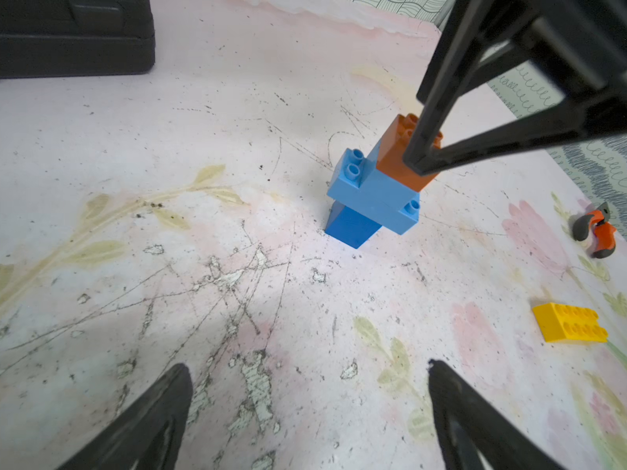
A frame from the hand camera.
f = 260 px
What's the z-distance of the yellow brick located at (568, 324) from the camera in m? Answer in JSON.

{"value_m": 0.252}

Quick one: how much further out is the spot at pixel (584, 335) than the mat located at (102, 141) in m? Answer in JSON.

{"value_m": 0.071}

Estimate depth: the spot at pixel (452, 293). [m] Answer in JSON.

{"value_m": 0.245}

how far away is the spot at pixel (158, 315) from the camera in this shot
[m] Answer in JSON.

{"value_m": 0.150}

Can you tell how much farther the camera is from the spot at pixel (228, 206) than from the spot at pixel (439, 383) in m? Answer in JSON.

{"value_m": 0.108}

